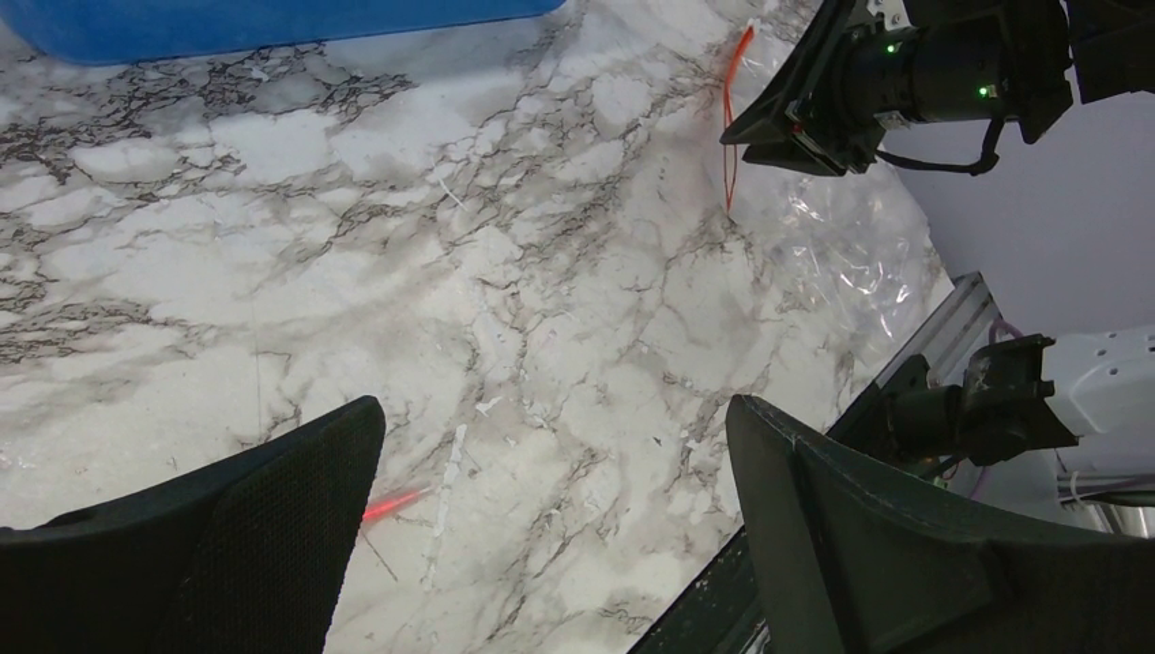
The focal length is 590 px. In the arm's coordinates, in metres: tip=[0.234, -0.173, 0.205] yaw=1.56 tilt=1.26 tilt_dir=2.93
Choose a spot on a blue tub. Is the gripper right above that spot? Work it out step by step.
Blue tub: pixel (94, 33)
Going straight down, the gripper lands at: (368, 471)
Offset right in the picture ≈ -0.146 m
Offset up in the picture ≈ 0.181 m
Picture right, in the arm's axes = (cos(yaw), sin(yaw)) = (cos(1.56), sin(1.56)) = (0.011, 1.000)
Picture up, in the arm's axes = (-sin(yaw), cos(yaw)) = (-1.000, 0.011)
Move = offset right × picture right + offset up × picture up = -0.146 × (0.011, 1.000) + 0.181 × (-1.000, 0.011) = (-0.183, -0.144) m
New position = tip + move = (0.234, -0.173) + (-0.183, -0.144) = (0.051, -0.317) m
Distance to move = √((-0.183)² + (-0.144)²) = 0.233 m
Lined up (within 0.02 m)? 0.233 ≥ 0.02, so no
